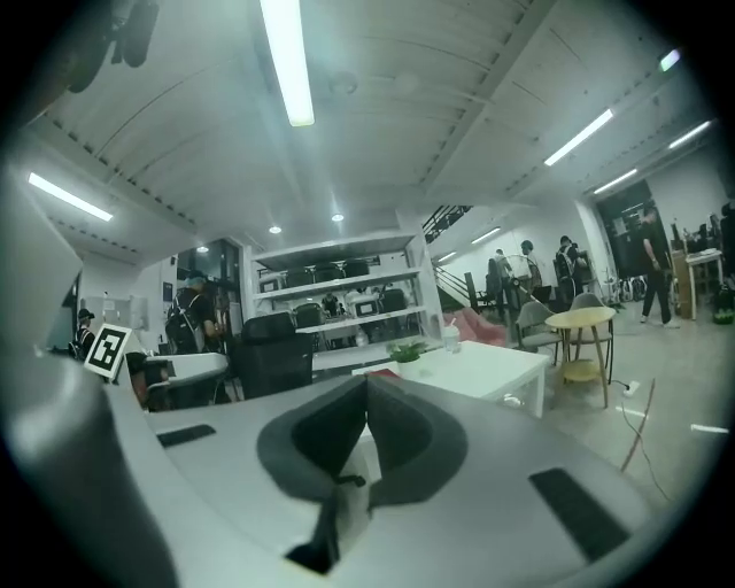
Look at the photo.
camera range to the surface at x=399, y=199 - 245 cm
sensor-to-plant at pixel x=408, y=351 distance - 69 cm
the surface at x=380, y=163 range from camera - 195 cm
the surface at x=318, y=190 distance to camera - 224 cm
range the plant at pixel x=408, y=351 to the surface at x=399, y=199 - 244 cm
